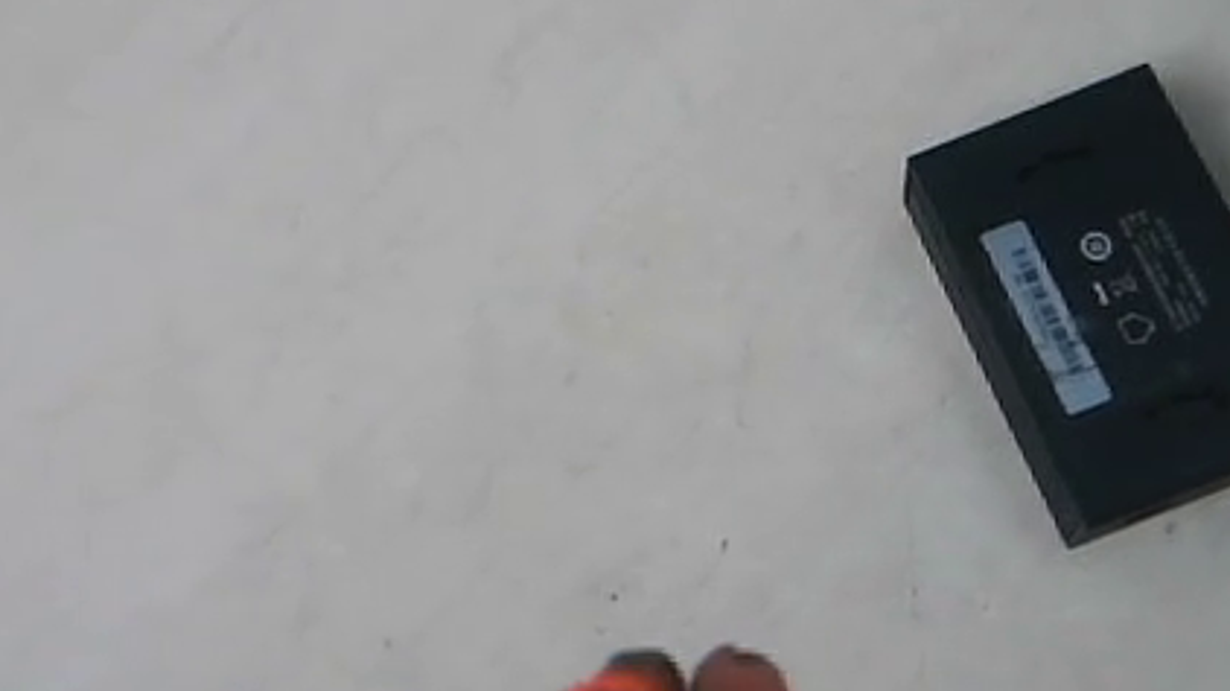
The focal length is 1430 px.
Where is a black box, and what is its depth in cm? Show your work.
Position in the image: (1146, 365)
Opposite edges: (1030, 111), (1209, 488)
Size in pixels = sqrt((1209 - 1030)**2 + (488 - 111)**2) = 417 px
Real size ~ 8.0 cm
Depth = focal length * real size / size in pixels = 1430 * 8.0 / 417 = 27.4 cm
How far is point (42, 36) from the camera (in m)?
0.339
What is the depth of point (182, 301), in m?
0.316
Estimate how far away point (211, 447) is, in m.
0.306
